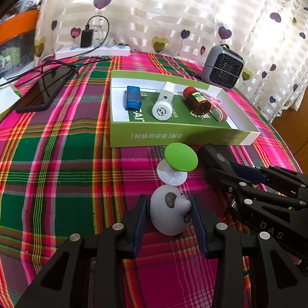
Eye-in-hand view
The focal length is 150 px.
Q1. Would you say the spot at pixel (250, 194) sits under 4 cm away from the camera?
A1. No

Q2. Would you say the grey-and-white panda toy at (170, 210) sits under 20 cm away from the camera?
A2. Yes

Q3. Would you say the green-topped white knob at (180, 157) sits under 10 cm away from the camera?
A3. No

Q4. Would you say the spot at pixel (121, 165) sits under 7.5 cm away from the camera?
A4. No

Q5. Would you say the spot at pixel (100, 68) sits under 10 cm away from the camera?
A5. No

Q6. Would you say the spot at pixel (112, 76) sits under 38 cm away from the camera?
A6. Yes

